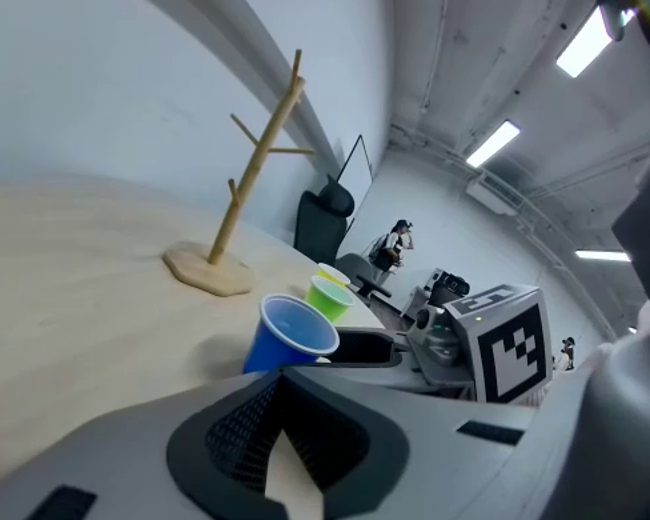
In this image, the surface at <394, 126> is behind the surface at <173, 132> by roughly 275.0 cm.
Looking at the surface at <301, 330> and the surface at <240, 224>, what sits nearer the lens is the surface at <301, 330>.
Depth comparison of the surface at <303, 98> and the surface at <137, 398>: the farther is the surface at <303, 98>.
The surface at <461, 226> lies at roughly 385.6 cm from the camera.
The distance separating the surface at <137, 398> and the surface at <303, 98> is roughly 132.1 cm.
